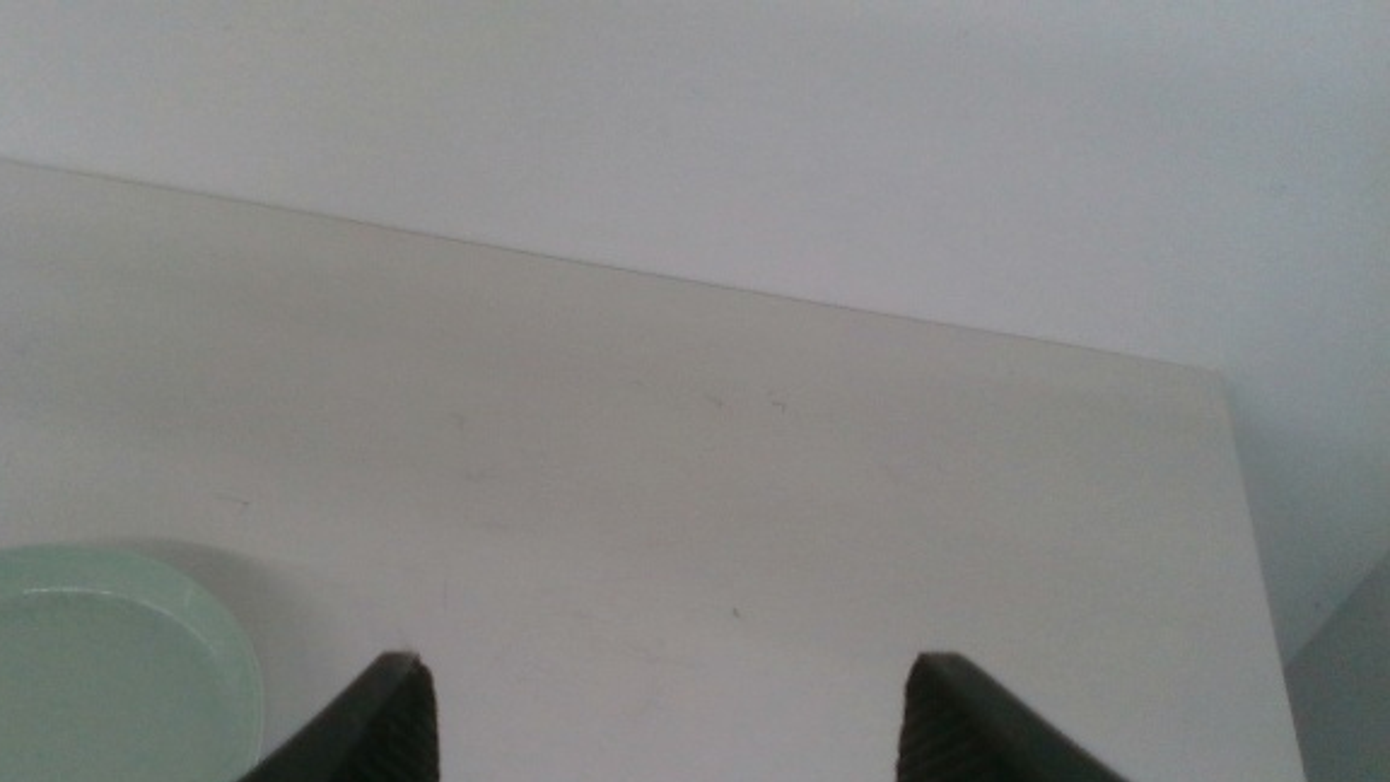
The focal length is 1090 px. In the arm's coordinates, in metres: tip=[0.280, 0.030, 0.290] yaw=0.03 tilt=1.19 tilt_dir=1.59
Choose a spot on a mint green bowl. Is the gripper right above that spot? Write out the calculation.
Mint green bowl: pixel (56, 689)
Where the gripper would land: below the picture
Error right in the picture ≈ -0.227 m
Error up in the picture ≈ 0.192 m
Picture right, in the arm's axes = (cos(yaw), sin(yaw)) = (cos(0.03), sin(0.03)) = (1.000, 0.030)
Picture up, in the arm's axes = (-sin(yaw), cos(yaw)) = (-0.030, 1.000)
Move = error right × picture right + error up × picture up = -0.227 × (1.000, 0.030) + 0.192 × (-0.030, 1.000) = (-0.233, 0.185) m
New position = tip + move = (0.280, 0.030) + (-0.233, 0.185) = (0.047, 0.215) m
Distance to move = √((-0.233)² + 0.185²) = 0.298 m
Lined up (within 0.02 m)? 0.298 ≥ 0.02, so no
